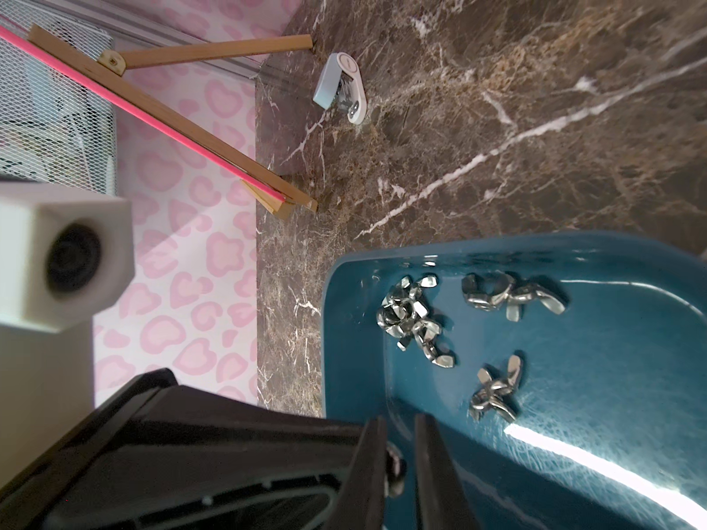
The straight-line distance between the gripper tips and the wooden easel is 357 mm.
